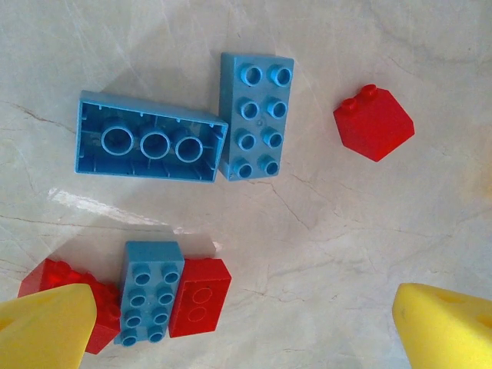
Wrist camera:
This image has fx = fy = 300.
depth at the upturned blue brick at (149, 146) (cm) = 13.9
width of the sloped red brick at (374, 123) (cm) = 4.2
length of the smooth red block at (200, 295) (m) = 0.053
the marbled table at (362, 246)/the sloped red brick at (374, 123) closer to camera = sloped red brick
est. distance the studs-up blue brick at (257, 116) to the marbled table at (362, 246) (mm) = 184
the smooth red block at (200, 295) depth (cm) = 19.0
